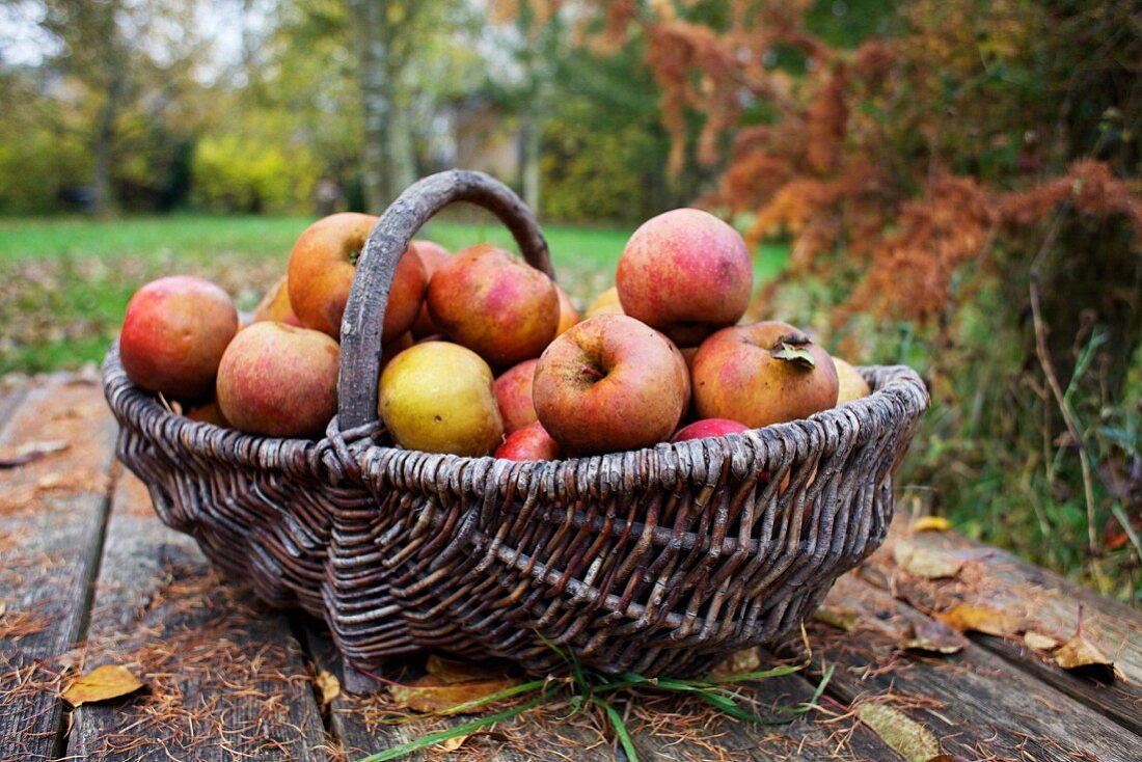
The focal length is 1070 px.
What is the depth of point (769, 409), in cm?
56.1
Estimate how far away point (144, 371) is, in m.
0.627
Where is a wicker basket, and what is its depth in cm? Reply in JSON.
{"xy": [526, 520], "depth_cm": 49.8}
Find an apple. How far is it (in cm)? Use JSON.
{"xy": [762, 375], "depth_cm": 56.1}
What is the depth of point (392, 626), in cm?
55.2
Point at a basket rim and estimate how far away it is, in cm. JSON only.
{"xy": [290, 454], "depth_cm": 53.0}
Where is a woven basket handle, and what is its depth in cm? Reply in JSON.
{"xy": [385, 265], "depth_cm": 55.3}
